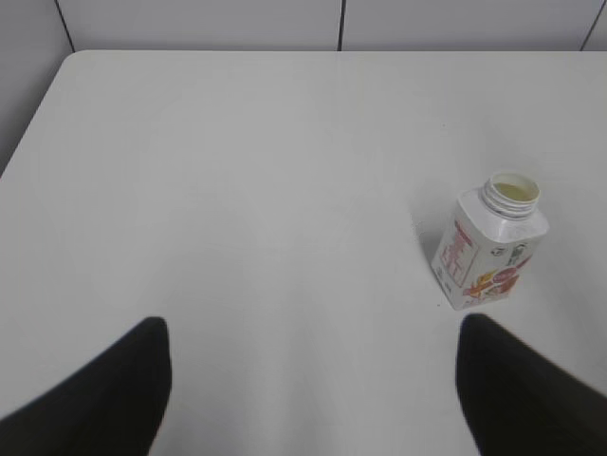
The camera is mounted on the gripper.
What width must the gripper clear to close on the bottle @ (496,228)? About 6.5 cm
camera to the bottle @ (496,228) distance pls About 33.4 cm
